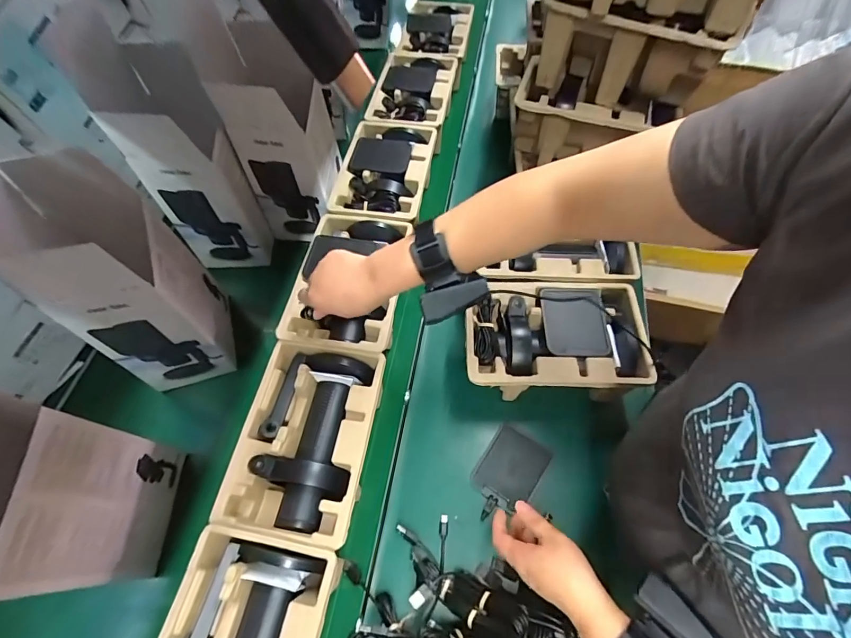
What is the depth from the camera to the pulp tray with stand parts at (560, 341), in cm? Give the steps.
Edge pixels: (464, 345), (646, 328)
Real size across the line of sight ≈ 24.0 cm
Size in the image = √((646 − 464)² + (345 − 328)²) = 183 px
Focal length ≈ 410 px
Depth = focal length × real size ÷ size in the image = 410 × 24.0 ÷ 183 = 53.8 cm
